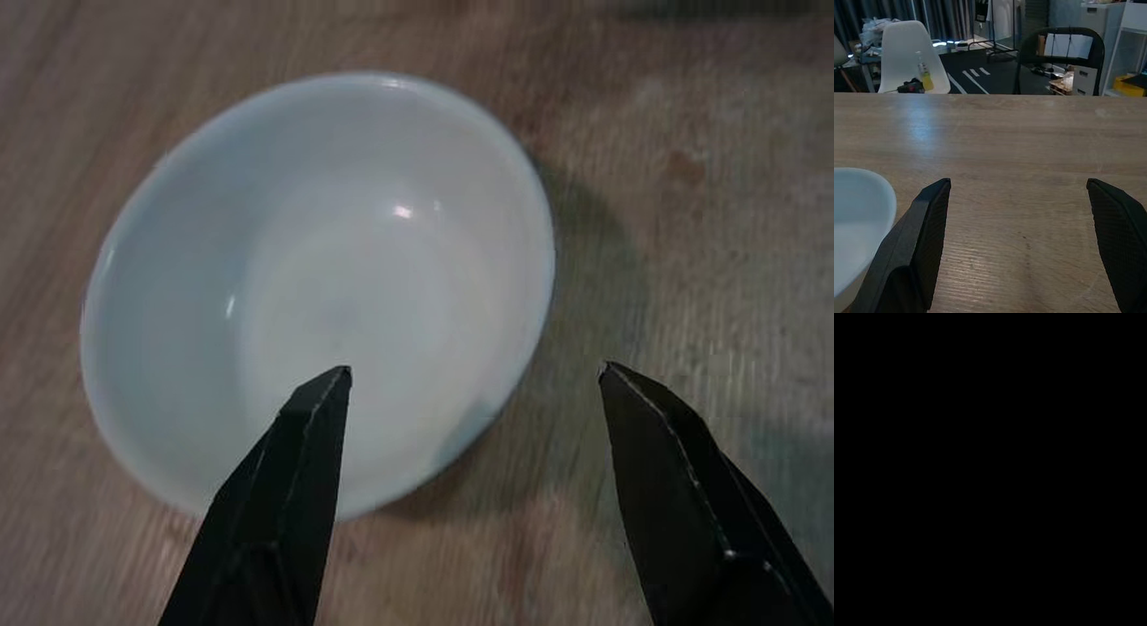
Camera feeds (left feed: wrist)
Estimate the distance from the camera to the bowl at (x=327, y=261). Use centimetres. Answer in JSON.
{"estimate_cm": 21.1}
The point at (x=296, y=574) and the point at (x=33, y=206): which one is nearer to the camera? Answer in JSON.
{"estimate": "point at (x=296, y=574)"}
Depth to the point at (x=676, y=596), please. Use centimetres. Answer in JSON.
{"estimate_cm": 7.4}
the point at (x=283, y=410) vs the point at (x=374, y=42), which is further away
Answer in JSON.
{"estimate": "point at (x=374, y=42)"}
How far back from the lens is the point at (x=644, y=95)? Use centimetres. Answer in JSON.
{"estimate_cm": 22.1}
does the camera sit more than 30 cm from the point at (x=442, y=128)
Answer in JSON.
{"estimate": false}
